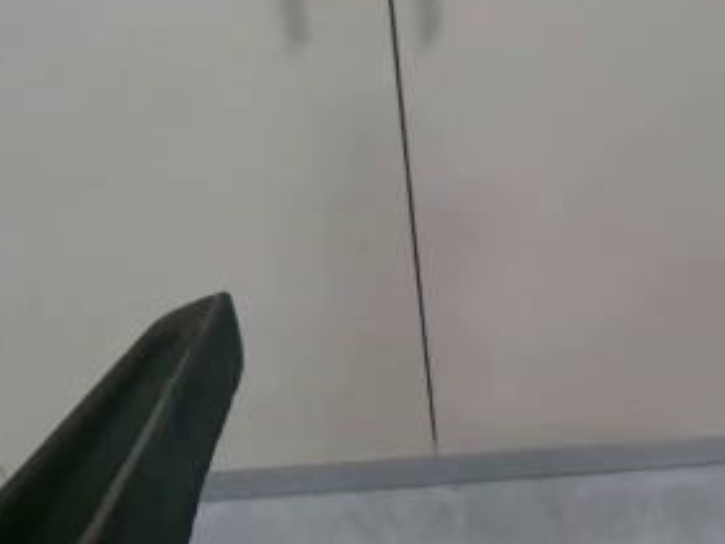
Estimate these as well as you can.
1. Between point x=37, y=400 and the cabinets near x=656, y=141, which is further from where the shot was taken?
Point x=37, y=400 is the more distant one.
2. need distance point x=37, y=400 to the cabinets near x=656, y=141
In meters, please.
Estimated: 0.57 m.
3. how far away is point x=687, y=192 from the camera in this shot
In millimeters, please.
I'd say 624 mm.
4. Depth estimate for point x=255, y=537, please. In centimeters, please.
That's 92 cm.
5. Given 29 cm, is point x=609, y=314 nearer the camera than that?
nope
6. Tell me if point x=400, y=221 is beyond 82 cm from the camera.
nope
